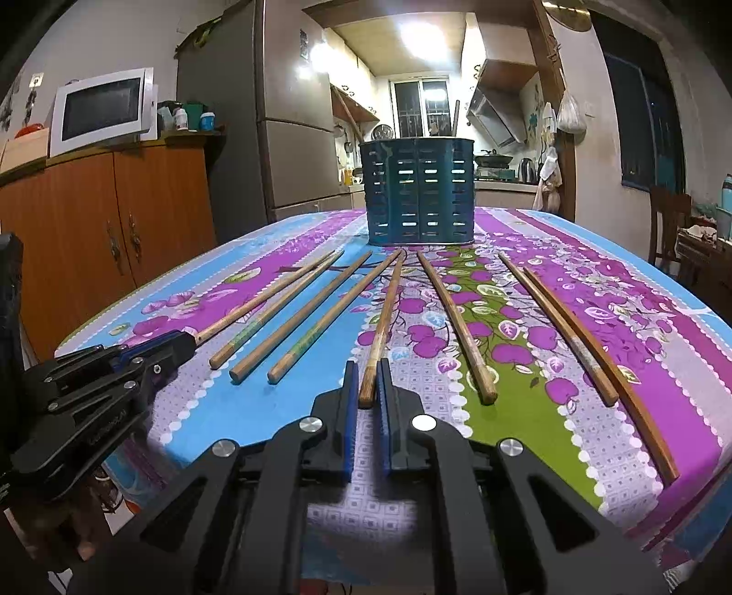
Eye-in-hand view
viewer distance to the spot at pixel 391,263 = 295 millimetres
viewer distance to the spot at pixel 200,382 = 136 millimetres
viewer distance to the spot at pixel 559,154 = 1124 millimetres
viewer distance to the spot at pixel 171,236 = 759 millimetres
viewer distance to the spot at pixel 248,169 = 902 millimetres
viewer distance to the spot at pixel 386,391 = 97 millimetres
